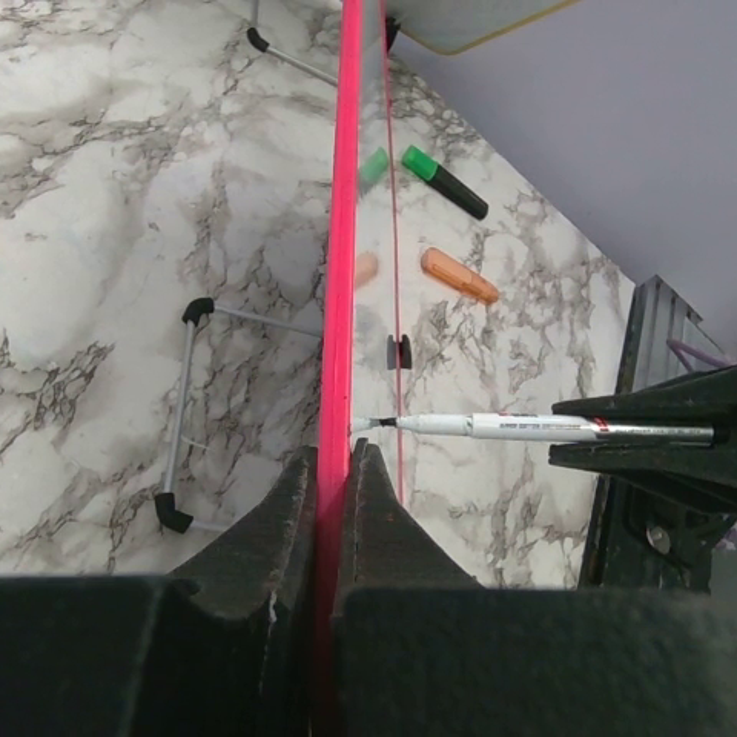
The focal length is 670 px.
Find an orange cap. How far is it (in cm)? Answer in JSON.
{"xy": [441, 264], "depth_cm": 60.0}
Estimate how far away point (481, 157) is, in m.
0.768
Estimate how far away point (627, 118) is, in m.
0.755
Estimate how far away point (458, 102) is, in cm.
81.2
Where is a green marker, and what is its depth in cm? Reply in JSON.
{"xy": [418, 161], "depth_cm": 66.1}
